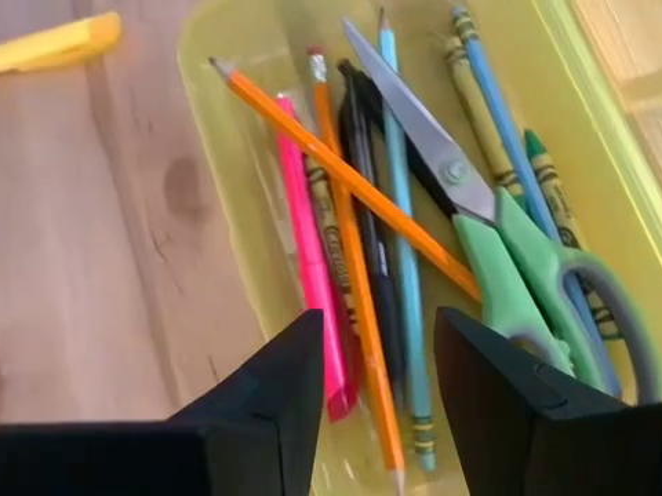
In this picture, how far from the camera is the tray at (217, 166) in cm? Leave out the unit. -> 20.3
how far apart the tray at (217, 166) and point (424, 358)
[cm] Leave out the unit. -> 12.4
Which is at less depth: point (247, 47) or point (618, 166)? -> point (618, 166)
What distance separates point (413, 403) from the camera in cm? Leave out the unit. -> 17.2
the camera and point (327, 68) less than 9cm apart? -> no
